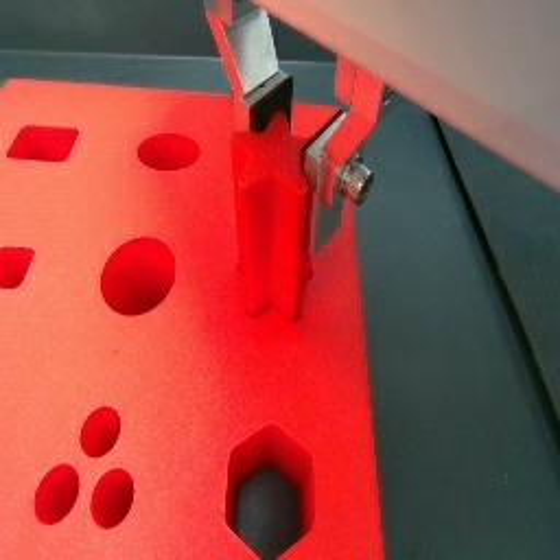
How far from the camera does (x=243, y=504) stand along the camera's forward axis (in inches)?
6.38

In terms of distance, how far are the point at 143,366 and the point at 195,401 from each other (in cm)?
2.6

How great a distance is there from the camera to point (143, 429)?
0.439 feet

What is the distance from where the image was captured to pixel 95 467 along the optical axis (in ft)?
0.41

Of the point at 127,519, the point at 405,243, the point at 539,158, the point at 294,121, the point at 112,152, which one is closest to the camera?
the point at 539,158

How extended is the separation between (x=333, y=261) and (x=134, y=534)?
0.406 feet

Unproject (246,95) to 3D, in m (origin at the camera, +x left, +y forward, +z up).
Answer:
(0.010, 0.127, 0.052)

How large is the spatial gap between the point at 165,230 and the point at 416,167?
223mm

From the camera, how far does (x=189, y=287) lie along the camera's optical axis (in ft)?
0.54

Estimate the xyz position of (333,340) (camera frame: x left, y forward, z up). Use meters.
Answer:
(-0.027, 0.157, -0.021)

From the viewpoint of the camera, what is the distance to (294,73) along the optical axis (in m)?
0.35

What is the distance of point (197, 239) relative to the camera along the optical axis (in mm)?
179

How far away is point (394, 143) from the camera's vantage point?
12.19 inches

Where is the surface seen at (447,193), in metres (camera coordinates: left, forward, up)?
(-0.145, 0.284, 0.054)

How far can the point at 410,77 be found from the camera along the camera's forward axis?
0.07m

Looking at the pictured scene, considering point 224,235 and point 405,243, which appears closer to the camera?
point 224,235

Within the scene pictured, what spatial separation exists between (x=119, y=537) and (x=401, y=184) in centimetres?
26.4

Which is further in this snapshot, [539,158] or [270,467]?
[270,467]

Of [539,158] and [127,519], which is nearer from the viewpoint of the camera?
[539,158]

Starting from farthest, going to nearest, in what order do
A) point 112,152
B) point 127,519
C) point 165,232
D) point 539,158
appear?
point 112,152
point 165,232
point 127,519
point 539,158

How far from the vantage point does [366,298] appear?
231 mm

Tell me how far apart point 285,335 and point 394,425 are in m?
0.09

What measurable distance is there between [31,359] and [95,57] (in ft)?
0.95
